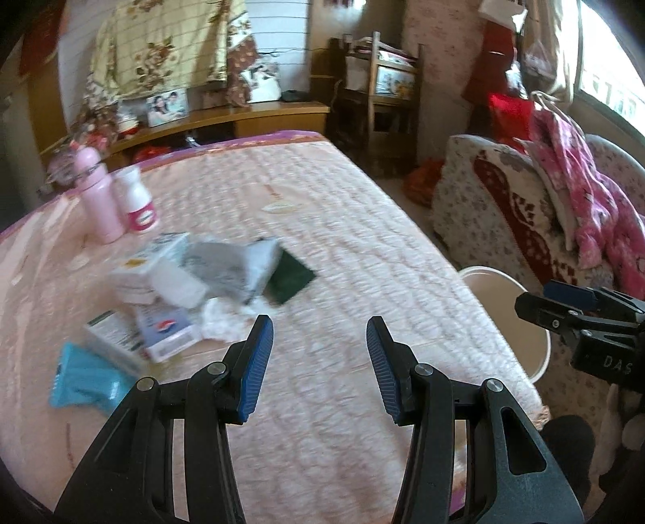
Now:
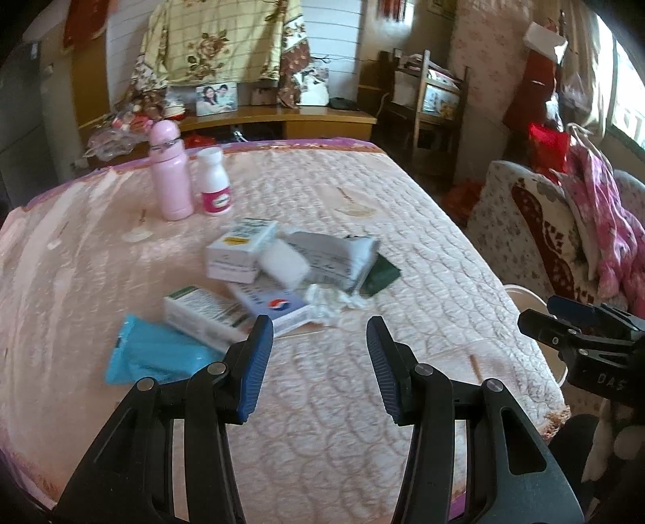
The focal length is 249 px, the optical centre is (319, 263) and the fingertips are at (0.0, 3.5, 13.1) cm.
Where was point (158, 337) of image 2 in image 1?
[88, 362]
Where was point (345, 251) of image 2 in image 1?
[240, 259]
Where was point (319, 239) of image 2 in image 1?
[217, 249]
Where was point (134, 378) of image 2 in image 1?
[72, 400]
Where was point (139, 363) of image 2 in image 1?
[75, 387]
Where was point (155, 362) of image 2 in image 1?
[86, 386]
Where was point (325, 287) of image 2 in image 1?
[223, 301]
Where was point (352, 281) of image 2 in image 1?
[250, 292]
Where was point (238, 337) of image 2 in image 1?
[135, 361]
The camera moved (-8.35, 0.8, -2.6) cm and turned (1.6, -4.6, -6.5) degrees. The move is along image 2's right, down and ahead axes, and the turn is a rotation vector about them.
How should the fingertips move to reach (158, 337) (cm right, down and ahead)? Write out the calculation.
Same point in image 1: (88, 362)
Lens distortion: too large to triangulate
Estimated depth ≈ 20.2 cm
Right of the camera ≈ -15.9 cm
Down from the camera ≈ 7.3 cm
Offset = (right, down, depth) - fingertips = (-15.9, 7.3, 20.2) - (0.0, 3.5, 13.1) = (-15.9, 3.8, 7.1) cm
Between the fingers? no
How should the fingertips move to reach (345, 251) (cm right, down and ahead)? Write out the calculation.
Same point in image 1: (240, 259)
Lens distortion: small
With the camera's turn undone = (240, 259) rotated by (-1.6, 4.6, 6.5) degrees = (262, 258)
Parallax in x = 262 - 345 = -83 px
Pixels from centre = 262 - 319 = -57 px
Depth = (focal length × move right - pixels from centre × move ahead) / parallax = (249 × (-8.35) - (-57) × (-2.6)) / (-83) = (-2079.15 - 148.2) / (-83) = -2227.35 / (-83) = 26.8 cm
Right of the camera = (x - centre x) × depth / focal length = (345 - 319) × 26.8 / 249 = 2.8 cm
Down from the camera = (y - centre y) × depth / focal length = (251 - 263) × 26.8 / 249 = -1.3 cm
Offset = (right, down, depth) - fingertips = (2.8, -1.3, 26.8) - (0.0, 3.5, 13.1) = (2.8, -4.8, 13.7) cm
Between the fingers? no
